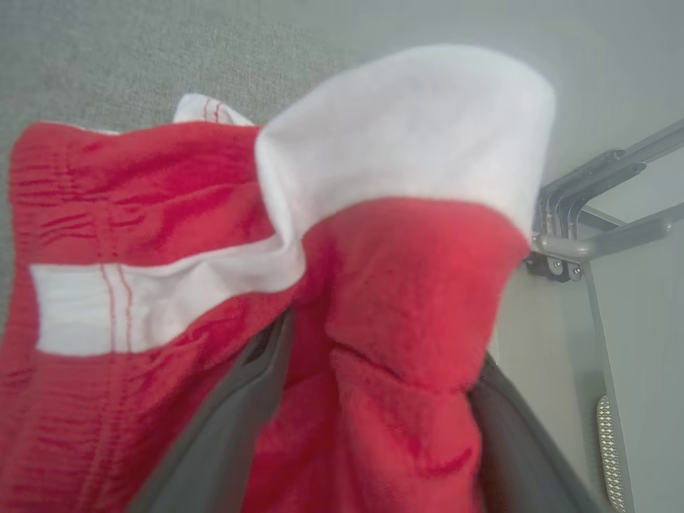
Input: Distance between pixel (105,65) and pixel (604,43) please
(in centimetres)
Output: approximately 49.1cm
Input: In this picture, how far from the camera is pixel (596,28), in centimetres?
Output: approximately 37.9cm
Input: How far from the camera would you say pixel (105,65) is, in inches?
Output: approximately 5.6in
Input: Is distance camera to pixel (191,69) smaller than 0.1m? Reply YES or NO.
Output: NO
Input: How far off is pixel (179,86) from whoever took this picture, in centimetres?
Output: approximately 15.2cm
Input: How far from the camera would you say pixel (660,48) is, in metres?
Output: approximately 0.385m
